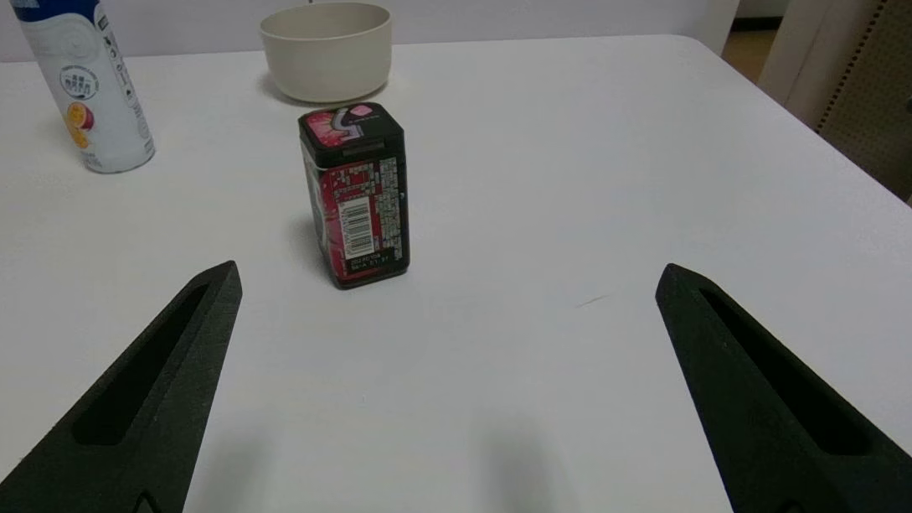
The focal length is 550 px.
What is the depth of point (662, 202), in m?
0.35
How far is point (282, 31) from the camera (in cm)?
49.1
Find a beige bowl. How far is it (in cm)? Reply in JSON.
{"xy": [327, 40], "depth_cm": 42.1}
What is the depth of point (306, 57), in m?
0.43
